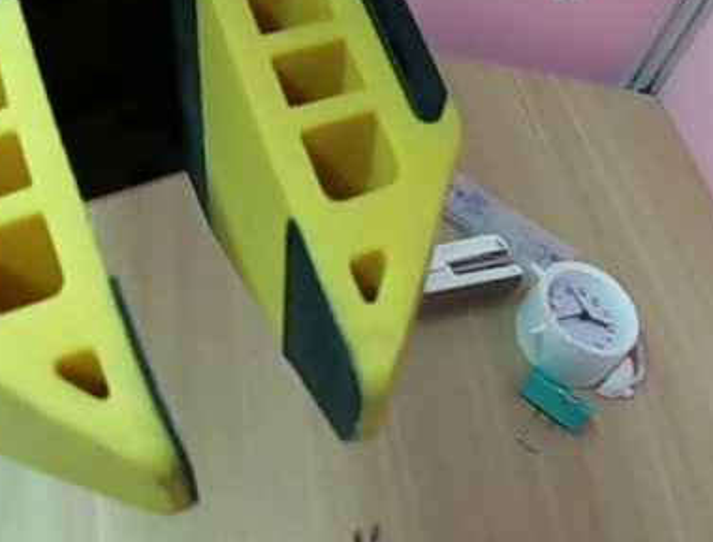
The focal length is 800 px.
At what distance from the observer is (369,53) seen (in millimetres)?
100

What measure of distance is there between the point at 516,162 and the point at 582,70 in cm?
28.4

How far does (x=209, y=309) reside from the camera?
1.700ft

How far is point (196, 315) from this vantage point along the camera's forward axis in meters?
0.512

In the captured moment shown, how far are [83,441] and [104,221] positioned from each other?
19.00 inches

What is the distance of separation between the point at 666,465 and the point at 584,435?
0.075 meters

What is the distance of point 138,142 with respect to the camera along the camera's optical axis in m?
0.142

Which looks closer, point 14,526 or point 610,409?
point 14,526

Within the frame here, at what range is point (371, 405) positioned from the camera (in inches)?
3.59

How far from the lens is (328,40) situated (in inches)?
3.92

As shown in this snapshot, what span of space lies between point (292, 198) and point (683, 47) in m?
0.908

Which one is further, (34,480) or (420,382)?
(420,382)

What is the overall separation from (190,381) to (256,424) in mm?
49

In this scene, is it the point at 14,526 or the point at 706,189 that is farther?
the point at 706,189

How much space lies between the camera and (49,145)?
0.086 m

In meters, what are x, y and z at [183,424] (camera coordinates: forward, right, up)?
(0.463, -0.104, -0.092)

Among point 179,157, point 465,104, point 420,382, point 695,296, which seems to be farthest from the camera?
point 465,104

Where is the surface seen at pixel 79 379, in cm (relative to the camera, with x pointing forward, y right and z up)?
(8.3, -3.0, -1.2)

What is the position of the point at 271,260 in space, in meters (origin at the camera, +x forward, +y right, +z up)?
(0.103, -0.011, 0.001)

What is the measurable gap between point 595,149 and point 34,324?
751 mm

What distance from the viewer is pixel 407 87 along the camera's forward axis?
100 millimetres

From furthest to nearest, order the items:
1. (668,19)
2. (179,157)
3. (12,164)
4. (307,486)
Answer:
(668,19)
(307,486)
(179,157)
(12,164)

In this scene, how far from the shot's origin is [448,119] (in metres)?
0.100
